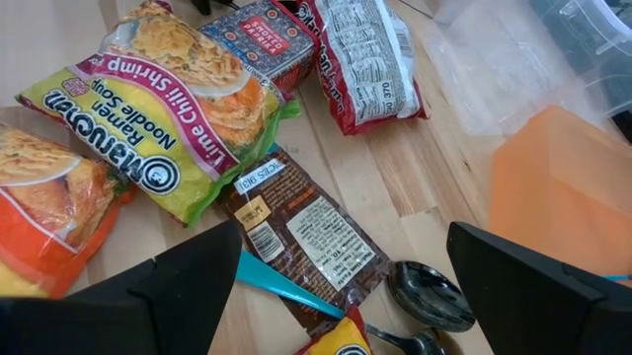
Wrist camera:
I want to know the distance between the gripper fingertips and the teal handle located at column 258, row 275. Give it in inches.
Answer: It measures 4.7 inches.
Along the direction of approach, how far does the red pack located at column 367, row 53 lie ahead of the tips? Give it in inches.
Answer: About 7.3 inches.
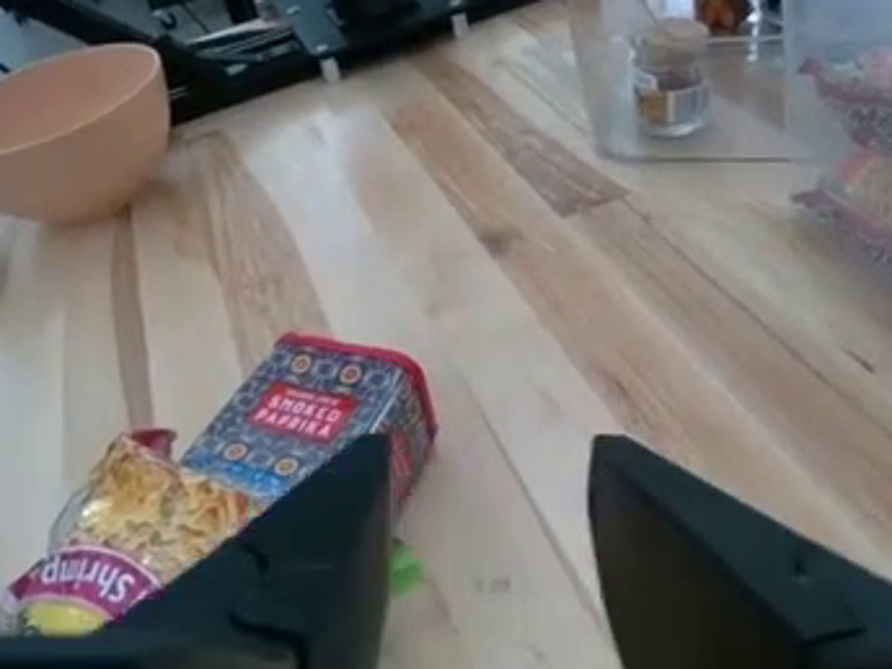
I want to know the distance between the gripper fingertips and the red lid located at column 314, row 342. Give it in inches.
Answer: It measures 9.0 inches.
